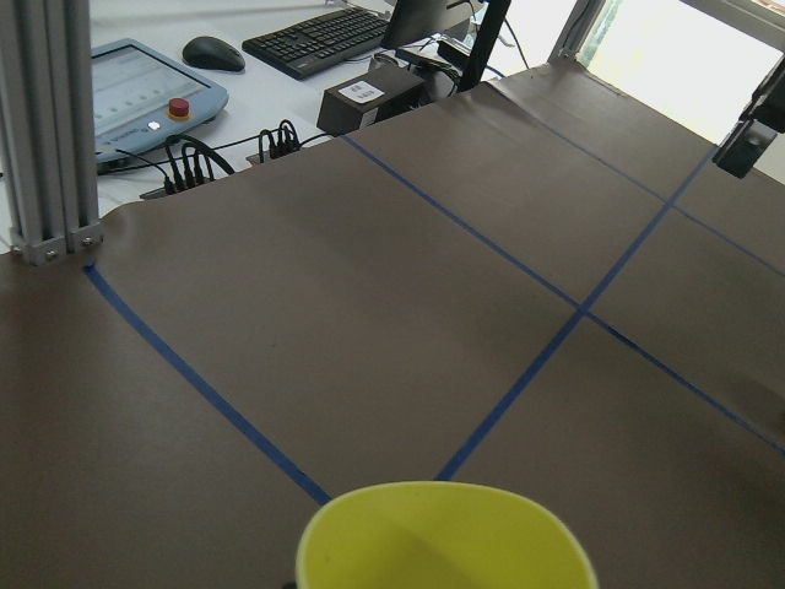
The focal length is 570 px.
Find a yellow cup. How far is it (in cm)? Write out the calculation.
Location: (429, 534)
Endpoints: (303, 535), (572, 535)
Size in the image = 572 - 303 = 269 px
Actual size ≈ 8.6 cm
Depth = focal length × actual size / size in the image = 570 × 8.6 / 269 = 18.2 cm
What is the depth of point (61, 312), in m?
0.472
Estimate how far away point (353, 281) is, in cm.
59.9
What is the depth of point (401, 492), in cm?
19.5
